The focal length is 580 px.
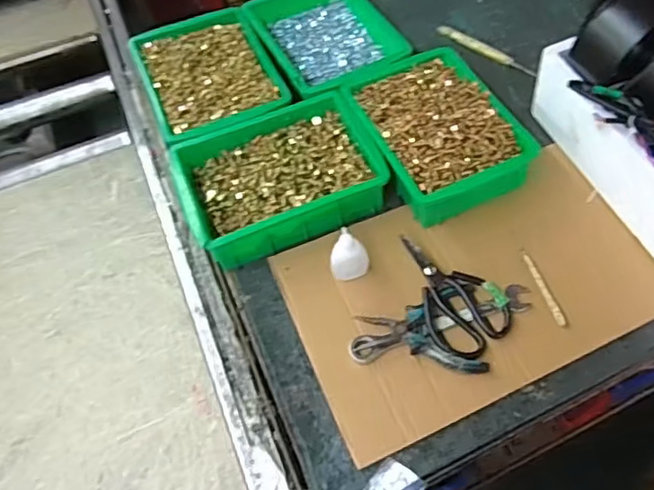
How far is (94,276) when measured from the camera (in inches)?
31.25

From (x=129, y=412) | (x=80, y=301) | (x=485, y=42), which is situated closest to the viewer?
(x=129, y=412)

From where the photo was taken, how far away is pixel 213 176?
803 millimetres

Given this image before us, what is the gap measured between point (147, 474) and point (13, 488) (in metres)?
0.14

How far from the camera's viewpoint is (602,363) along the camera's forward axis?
629 millimetres

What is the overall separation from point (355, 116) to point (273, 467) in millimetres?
453

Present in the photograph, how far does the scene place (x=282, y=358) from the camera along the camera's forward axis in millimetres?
677

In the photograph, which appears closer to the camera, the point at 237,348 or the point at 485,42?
the point at 237,348

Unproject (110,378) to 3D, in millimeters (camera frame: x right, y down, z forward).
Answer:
(-247, 154, 713)

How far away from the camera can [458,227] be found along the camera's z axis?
74.6 cm

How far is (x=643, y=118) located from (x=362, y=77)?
1.293 ft

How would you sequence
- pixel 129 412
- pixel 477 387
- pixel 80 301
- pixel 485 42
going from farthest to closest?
pixel 485 42
pixel 80 301
pixel 129 412
pixel 477 387

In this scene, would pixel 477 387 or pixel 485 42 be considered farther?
pixel 485 42

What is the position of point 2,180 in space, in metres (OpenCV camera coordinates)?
(-0.485, -0.099, 0.943)

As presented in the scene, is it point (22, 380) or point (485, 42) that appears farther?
point (485, 42)

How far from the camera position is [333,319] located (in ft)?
2.28

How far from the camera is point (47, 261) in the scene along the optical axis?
0.82m

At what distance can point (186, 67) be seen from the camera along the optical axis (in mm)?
898

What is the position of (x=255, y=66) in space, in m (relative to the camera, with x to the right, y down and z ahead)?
(-0.104, -0.270, 0.885)

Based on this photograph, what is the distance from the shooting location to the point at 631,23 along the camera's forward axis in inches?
25.98

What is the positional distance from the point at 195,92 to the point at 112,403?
0.44m

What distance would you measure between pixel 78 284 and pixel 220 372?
0.24 metres

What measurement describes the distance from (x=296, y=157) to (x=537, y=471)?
797mm
